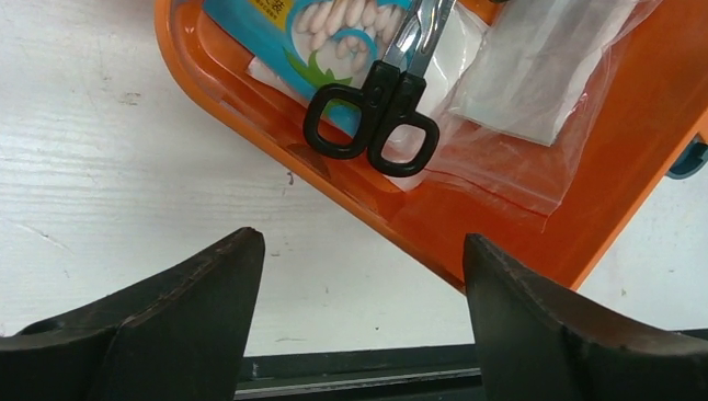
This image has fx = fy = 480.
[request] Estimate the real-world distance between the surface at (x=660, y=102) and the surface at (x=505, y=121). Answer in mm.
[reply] roughly 66 millimetres
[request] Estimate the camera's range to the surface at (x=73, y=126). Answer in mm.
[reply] That's 213 millimetres.
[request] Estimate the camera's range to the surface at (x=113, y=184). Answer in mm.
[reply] I'd estimate 226 millimetres.
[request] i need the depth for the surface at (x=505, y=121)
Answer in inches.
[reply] Roughly 8.7 inches from the viewpoint.
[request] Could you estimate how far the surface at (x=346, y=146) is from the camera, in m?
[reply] 0.212 metres from the camera.
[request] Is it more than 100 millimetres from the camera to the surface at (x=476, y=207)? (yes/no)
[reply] Yes.
